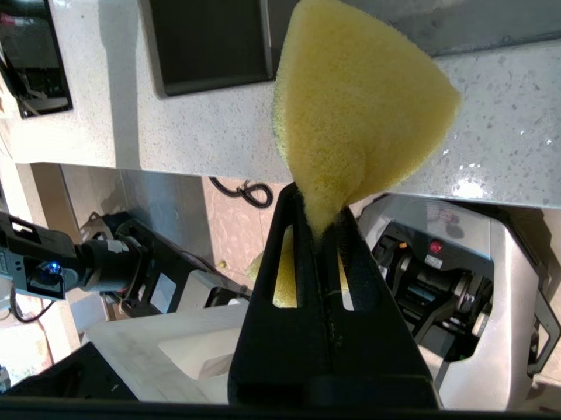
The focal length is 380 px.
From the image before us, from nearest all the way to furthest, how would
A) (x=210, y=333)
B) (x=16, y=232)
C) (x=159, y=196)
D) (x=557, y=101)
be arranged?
(x=557, y=101), (x=210, y=333), (x=16, y=232), (x=159, y=196)

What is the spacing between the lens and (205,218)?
2026 millimetres

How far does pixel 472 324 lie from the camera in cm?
102.1

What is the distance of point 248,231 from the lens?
1.82m

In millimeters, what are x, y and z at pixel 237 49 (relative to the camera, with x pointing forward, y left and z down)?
(579, 67, -249)

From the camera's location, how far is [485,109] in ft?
0.82

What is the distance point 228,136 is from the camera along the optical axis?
424 mm

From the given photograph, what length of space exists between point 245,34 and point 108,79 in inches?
8.77

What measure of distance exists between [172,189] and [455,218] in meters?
1.66

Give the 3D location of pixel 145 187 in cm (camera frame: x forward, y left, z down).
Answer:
(236.5, 85.6, -14.2)

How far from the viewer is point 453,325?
3.487 feet

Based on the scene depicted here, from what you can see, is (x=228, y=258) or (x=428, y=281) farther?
(x=228, y=258)

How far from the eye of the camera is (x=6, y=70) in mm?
823

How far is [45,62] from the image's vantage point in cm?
71.7

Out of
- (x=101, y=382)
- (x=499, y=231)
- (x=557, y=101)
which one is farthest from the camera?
(x=499, y=231)

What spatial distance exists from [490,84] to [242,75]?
0.42m

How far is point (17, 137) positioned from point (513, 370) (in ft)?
4.51

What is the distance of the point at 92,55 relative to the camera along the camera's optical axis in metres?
0.59

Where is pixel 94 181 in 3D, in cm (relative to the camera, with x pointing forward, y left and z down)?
(286.0, 143.6, -22.2)

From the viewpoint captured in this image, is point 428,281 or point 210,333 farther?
point 428,281

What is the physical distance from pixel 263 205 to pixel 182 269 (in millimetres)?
1138

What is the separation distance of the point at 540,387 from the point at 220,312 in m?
1.12

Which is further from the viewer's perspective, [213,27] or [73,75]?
[73,75]
